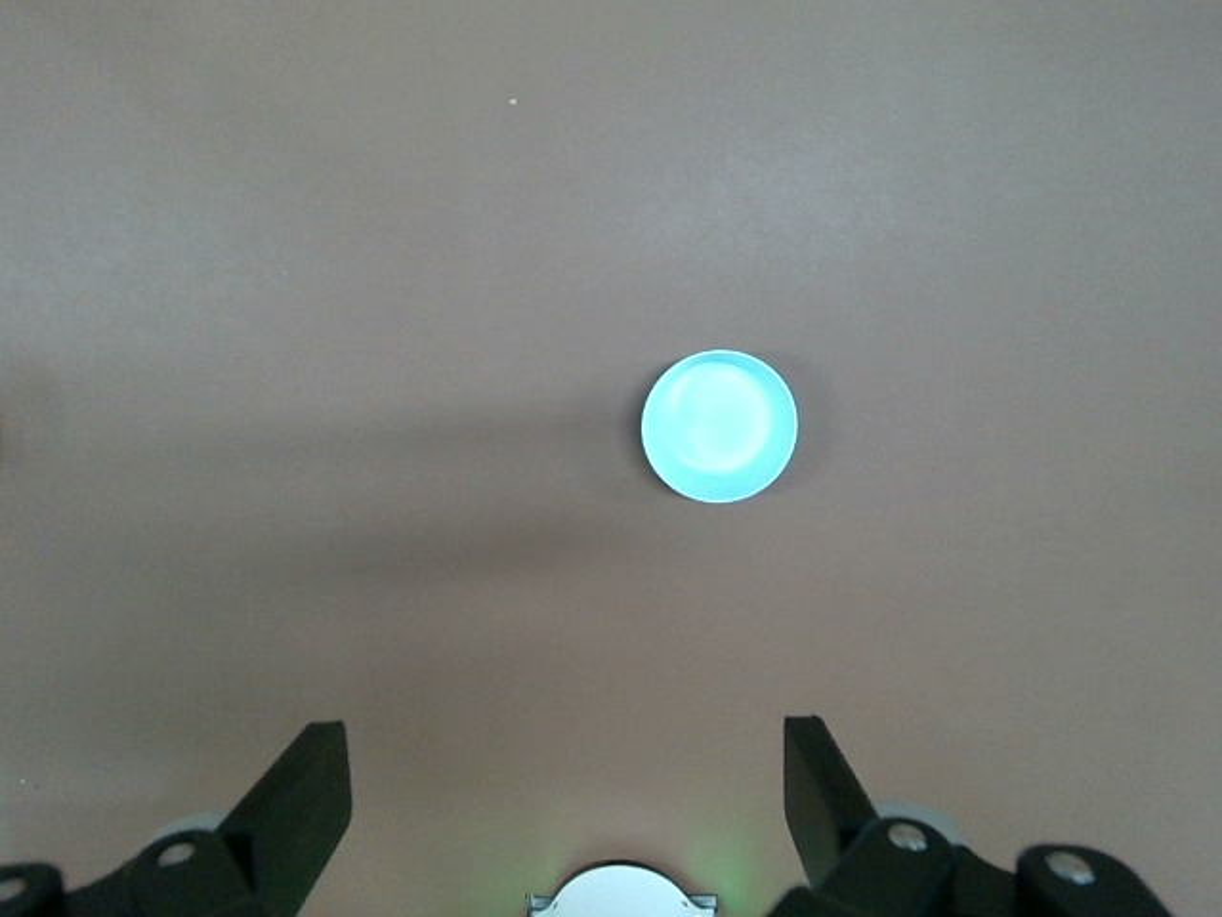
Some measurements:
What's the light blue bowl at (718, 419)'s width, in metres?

About 0.122 metres, judging by the image.

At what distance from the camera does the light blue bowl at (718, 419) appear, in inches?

24.2 inches.

